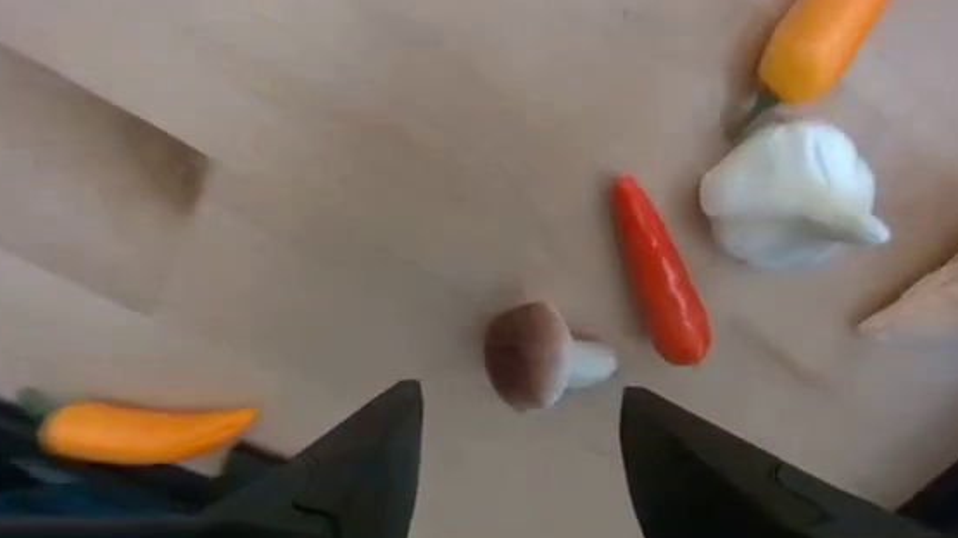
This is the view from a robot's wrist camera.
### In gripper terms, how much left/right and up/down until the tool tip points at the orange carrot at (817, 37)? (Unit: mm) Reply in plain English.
To center the orange carrot at (817, 37) on the tool axis, the gripper moves 61 mm to the right and 68 mm up.

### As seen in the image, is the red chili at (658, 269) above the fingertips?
Yes.

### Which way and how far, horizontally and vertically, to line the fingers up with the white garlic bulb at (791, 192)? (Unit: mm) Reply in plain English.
The lateral and vertical move bringing the gripper in line with the white garlic bulb at (791, 192) is 59 mm to the right and 37 mm up.

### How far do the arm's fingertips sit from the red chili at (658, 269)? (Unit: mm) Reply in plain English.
Measured from the fingertips, the red chili at (658, 269) is 54 mm away.

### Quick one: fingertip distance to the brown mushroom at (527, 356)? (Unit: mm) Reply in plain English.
The Euclidean distance from the gripper fingertips to the brown mushroom at (527, 356) is 26 mm.

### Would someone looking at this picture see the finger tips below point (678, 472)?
No.

